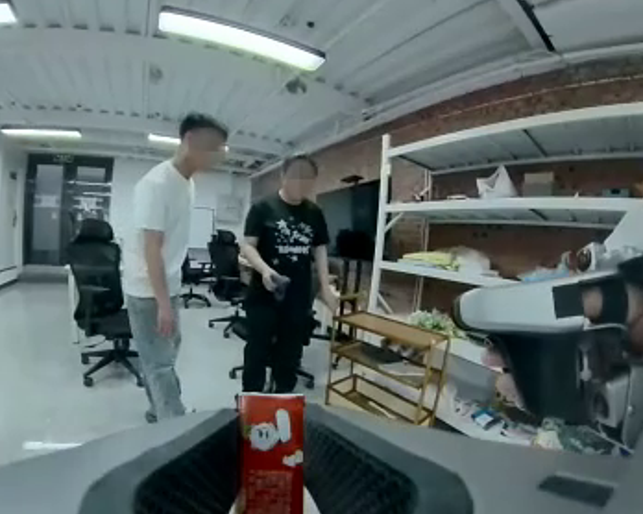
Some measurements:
Of the two, the spot at pixel (161, 396) and the spot at pixel (24, 208), the farther is the spot at pixel (24, 208).
Measured from the camera, the spot at pixel (512, 254) is 1.89 m away.
The camera depth at the spot at pixel (104, 409) is 1.21 m.
The distance between the lens and the spot at pixel (233, 337) is 2.82 m.
The spot at pixel (499, 326) and the spot at pixel (104, 409) are 1.94 m apart.
The distance from the camera to the spot at pixel (499, 326) comes out to 0.15 m.
From where the picture was taken, the spot at pixel (425, 257) is about 1.90 m away.
